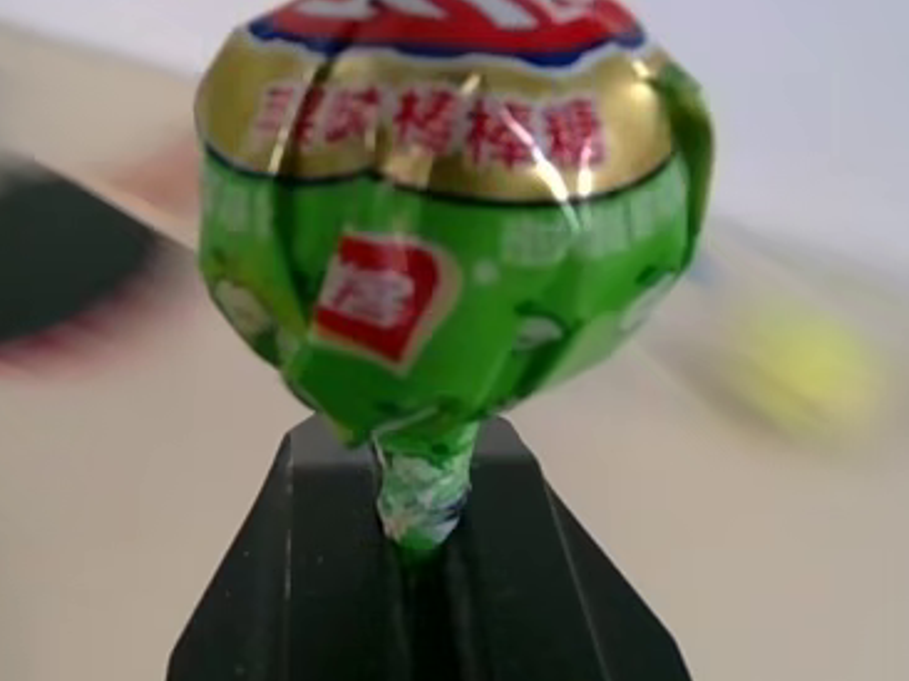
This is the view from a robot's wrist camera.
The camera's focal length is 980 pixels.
Not the length, the width: how wide is the candy near (460, 157)? No need to be exact. Tell me briefly.

The estimated width of the candy near (460, 157) is 3 centimeters.

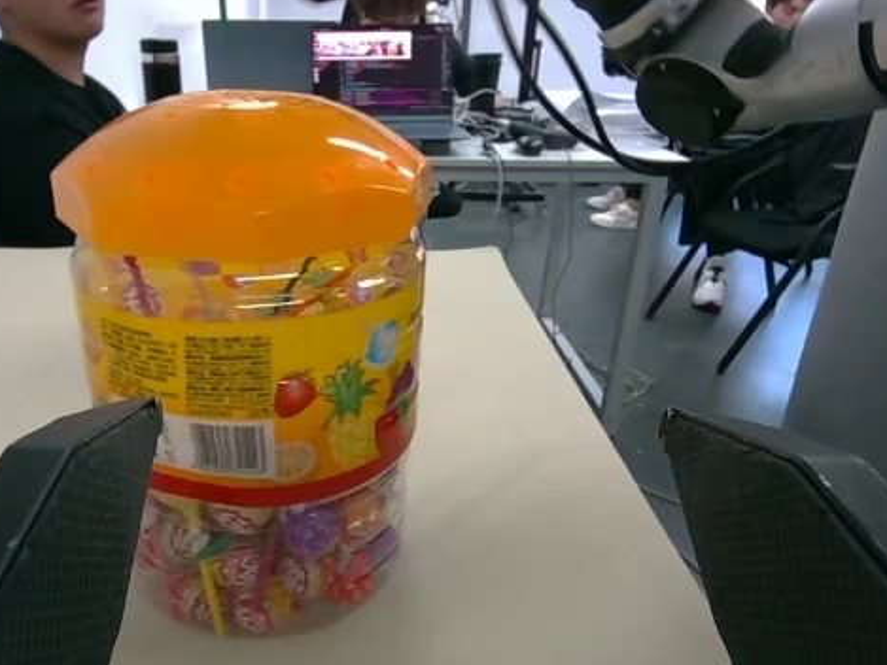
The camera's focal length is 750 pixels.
Not the length, the width: how wide is the purple lollipop near (313, 528)? No need to be exact. Tell me briefly.

The estimated width of the purple lollipop near (313, 528) is 2 centimeters.

